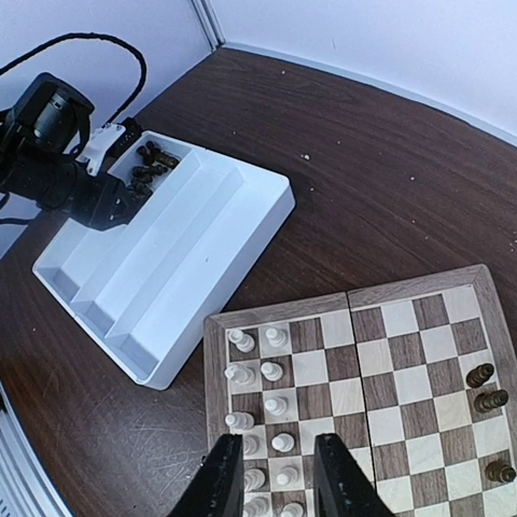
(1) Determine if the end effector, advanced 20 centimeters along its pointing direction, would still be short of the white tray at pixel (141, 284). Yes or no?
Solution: Yes
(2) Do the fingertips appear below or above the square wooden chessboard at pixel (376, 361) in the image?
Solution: Below
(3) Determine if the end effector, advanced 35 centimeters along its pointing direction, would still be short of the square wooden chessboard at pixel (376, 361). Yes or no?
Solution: No
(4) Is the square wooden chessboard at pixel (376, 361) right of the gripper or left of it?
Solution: Right
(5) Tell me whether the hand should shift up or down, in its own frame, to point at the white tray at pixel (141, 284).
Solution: Down
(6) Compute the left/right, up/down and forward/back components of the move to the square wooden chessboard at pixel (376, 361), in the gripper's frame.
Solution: Right: 8.8 centimeters, down: 11.7 centimeters, forward: 17.6 centimeters
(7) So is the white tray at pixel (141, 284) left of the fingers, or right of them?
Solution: Left
